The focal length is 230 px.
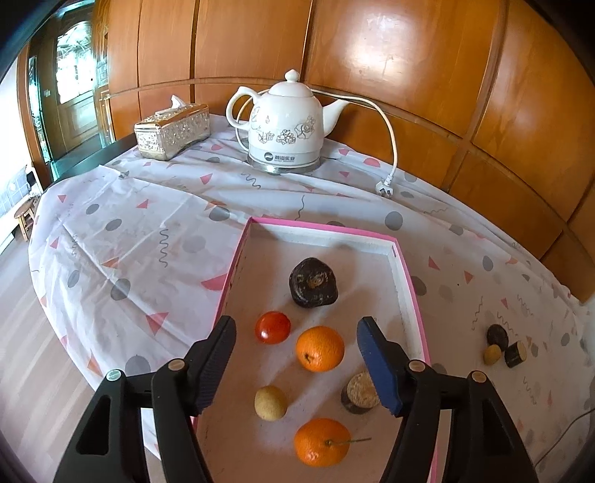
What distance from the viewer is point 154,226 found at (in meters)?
0.283

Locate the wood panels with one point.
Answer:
[391,56]

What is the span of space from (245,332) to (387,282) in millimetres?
172

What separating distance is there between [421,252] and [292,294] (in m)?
0.219

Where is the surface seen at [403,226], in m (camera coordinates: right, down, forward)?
(0.171, -0.052, 0.334)

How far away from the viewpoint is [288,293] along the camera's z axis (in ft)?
0.765

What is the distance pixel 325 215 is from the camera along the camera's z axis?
33.2cm

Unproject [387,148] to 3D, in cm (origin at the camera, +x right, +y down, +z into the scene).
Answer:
(20.3, -24.4, 43.6)

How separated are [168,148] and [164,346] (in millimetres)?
438

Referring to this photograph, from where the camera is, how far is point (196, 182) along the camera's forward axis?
36.9cm

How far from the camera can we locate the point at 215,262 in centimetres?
25.4

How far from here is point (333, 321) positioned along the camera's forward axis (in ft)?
0.714

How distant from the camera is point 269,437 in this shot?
13.9 centimetres

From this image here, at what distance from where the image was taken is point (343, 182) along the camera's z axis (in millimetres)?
408

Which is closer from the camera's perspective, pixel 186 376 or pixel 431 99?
pixel 186 376

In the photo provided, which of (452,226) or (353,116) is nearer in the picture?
(452,226)

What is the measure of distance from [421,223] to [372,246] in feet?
0.417

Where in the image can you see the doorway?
(74, 74)

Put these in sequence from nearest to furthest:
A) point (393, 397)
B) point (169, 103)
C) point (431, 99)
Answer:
1. point (393, 397)
2. point (431, 99)
3. point (169, 103)
